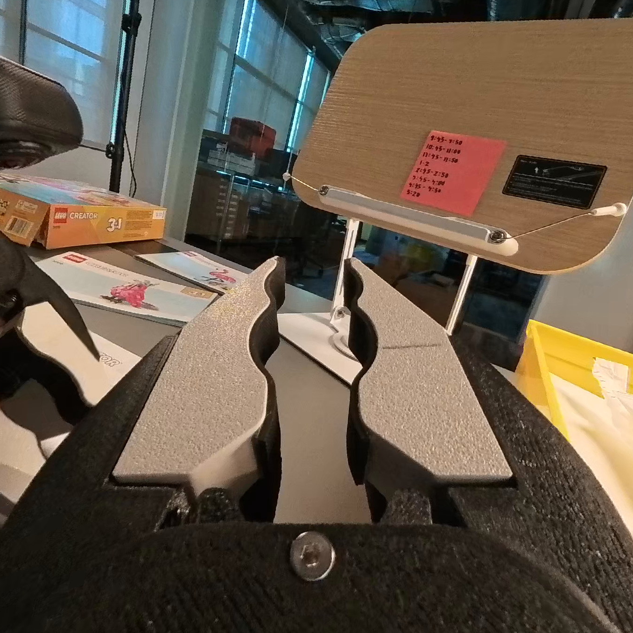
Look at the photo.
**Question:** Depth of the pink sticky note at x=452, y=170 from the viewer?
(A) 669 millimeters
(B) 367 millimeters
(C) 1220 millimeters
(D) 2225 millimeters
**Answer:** (B) 367 millimeters

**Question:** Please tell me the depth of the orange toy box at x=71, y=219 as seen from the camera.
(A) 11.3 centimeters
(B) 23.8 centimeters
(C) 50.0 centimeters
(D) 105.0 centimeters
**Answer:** (C) 50.0 centimeters

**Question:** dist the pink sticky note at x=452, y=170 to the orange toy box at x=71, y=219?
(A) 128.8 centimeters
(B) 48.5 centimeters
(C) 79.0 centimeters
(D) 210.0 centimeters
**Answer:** (B) 48.5 centimeters

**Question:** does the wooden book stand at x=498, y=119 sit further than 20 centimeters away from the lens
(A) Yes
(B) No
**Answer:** (A) Yes

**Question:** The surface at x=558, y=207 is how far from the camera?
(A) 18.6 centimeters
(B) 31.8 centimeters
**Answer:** (B) 31.8 centimeters

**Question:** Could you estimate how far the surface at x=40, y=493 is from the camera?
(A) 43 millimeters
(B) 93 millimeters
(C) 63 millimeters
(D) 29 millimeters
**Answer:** (C) 63 millimeters

